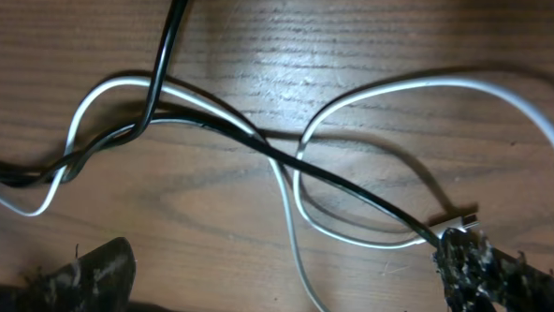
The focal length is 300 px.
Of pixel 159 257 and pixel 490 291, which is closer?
pixel 490 291

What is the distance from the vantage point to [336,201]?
0.157m

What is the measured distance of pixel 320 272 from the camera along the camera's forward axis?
0.666 ft

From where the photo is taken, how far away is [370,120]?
123mm

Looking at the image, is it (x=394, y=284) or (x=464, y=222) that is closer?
(x=464, y=222)

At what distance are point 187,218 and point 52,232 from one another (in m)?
0.121

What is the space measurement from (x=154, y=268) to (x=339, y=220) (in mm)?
156

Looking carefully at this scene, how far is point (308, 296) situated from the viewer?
0.227 metres

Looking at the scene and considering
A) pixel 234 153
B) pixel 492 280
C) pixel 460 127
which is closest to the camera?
pixel 492 280

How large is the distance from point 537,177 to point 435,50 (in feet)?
0.256

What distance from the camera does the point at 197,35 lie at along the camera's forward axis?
11.1 centimetres

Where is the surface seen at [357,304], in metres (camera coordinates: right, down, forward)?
(0.060, 0.111, 0.224)

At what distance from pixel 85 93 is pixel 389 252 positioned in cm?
18.0

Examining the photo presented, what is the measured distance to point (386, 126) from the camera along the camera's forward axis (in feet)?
0.407

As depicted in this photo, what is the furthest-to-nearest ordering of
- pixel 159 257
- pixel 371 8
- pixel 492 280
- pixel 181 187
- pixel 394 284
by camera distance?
1. pixel 159 257
2. pixel 394 284
3. pixel 181 187
4. pixel 371 8
5. pixel 492 280

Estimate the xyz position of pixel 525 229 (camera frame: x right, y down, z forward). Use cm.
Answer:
(12.3, 3.6, 14.8)

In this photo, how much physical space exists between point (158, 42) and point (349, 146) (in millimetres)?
88

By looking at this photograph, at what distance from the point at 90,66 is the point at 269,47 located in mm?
78

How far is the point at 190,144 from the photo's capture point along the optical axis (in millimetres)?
147

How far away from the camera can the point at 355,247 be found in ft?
0.590

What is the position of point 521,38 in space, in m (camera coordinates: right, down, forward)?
(0.078, -0.037, 0.096)

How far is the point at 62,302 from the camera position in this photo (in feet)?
0.215

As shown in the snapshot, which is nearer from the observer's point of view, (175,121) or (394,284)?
(175,121)
